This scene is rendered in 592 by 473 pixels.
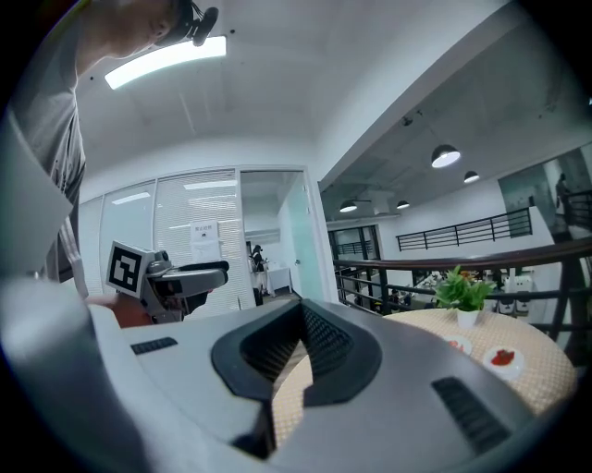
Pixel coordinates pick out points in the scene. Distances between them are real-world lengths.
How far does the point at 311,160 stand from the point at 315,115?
72.6 cm

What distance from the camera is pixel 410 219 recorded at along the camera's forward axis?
576.5cm

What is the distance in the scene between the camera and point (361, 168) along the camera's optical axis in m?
4.056

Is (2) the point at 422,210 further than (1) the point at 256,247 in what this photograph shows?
Yes

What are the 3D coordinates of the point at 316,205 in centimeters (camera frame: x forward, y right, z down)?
(185.9, 21.3, -37.3)

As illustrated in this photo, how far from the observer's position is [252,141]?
1732 mm

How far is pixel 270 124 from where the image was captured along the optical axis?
1.865m

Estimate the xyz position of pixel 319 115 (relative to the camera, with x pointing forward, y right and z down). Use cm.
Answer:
(165.5, 26.6, -169.3)

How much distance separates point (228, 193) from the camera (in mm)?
1557

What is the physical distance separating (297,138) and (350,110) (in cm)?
104.7

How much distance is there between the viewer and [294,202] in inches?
93.72

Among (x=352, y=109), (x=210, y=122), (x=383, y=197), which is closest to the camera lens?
(x=352, y=109)

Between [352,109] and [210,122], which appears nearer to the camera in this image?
[352,109]

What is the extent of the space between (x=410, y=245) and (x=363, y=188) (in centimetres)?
399.1

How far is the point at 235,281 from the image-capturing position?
142.5cm

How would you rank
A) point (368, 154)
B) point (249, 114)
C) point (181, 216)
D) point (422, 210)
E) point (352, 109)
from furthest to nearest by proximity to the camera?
point (422, 210)
point (368, 154)
point (249, 114)
point (181, 216)
point (352, 109)

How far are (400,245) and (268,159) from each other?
7.737m

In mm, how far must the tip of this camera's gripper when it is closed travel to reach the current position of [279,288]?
4155

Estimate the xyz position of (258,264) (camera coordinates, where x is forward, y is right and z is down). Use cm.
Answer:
(387.2, -122.8, 91.7)

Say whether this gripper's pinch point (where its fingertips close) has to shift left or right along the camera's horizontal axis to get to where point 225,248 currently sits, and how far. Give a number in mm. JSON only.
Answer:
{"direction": "left", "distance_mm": 847}

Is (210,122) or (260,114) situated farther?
(260,114)

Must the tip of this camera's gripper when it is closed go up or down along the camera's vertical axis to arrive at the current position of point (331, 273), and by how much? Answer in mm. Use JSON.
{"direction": "down", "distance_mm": 482}

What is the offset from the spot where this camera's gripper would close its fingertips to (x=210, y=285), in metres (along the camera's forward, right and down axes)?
(0.061, -0.119, 0.021)

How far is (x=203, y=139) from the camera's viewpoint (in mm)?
1519

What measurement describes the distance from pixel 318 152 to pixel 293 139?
1.529ft

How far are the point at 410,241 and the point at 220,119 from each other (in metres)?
8.380

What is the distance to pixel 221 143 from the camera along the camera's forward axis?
1.596 metres
